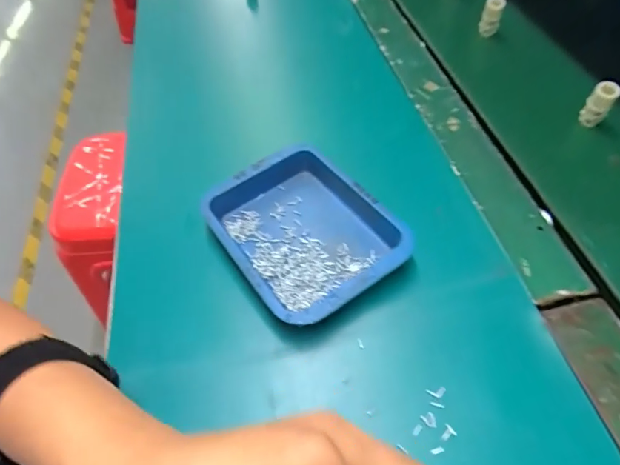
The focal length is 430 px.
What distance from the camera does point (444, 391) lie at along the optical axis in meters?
0.281

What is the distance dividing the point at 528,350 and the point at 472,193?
143mm

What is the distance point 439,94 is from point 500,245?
0.642 feet

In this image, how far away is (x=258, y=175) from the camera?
383 millimetres

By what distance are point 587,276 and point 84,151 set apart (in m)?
0.859

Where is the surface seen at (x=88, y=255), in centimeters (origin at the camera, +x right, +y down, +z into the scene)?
(-39.1, 4.1, 76.4)

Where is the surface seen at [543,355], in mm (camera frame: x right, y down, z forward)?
(153, 81, 287)

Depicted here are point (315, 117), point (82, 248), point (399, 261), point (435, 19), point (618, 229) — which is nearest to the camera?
point (399, 261)

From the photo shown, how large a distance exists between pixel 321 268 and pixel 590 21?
0.768m

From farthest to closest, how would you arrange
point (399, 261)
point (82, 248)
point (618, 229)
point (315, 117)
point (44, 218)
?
point (315, 117)
point (44, 218)
point (82, 248)
point (618, 229)
point (399, 261)

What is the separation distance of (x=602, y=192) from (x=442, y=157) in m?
0.138

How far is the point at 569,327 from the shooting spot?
0.977 feet

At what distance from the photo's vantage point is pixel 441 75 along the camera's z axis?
0.477 meters

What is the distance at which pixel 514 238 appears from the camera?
349mm

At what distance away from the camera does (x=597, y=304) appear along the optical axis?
0.309 metres

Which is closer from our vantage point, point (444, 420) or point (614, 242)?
point (444, 420)

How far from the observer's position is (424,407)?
0.278 m

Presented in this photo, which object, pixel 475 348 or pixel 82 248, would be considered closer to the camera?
pixel 475 348

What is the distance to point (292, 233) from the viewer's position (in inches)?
14.30

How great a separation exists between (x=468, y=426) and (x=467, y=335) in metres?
0.059

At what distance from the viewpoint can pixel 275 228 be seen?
1.214 feet

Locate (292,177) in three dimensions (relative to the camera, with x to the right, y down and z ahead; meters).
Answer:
(-0.015, -0.050, 0.394)

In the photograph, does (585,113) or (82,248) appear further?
(82,248)
